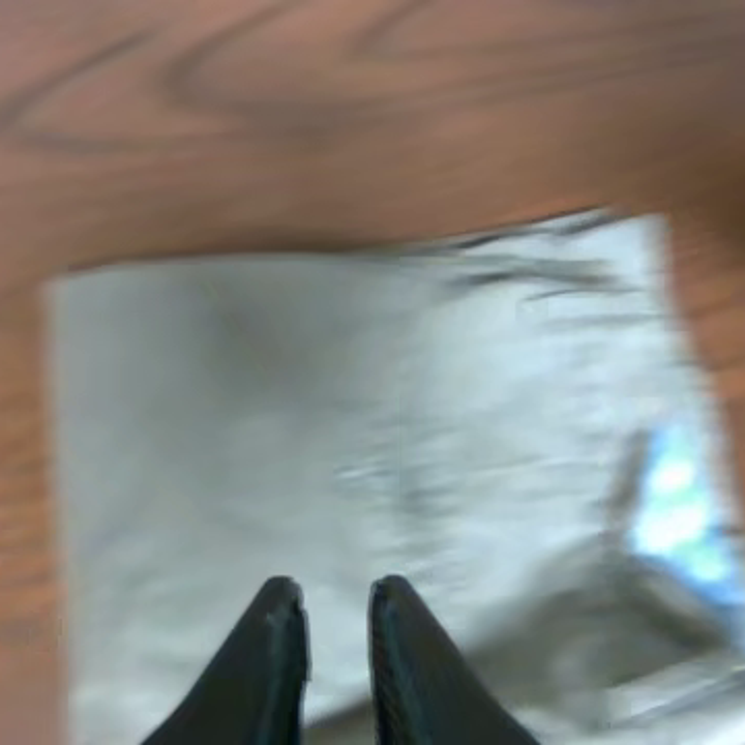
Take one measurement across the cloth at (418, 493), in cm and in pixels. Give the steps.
Real size ≈ 30.8 cm
Endpoints: (62, 514), (727, 475)
Size in the image = √((727 - 62)² + (514 - 475)²) = 666 px
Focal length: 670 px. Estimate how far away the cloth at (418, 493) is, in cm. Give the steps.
Distance = focal length × real size / size in the image = 670 × 30.8 / 666 = 31.0 cm
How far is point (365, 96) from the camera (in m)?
0.364
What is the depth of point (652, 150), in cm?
36.9
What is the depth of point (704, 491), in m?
0.316
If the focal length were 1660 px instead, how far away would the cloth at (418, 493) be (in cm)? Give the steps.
Distance = focal length × real size / size in the image = 1660 × 30.8 / 666 = 76.8 cm
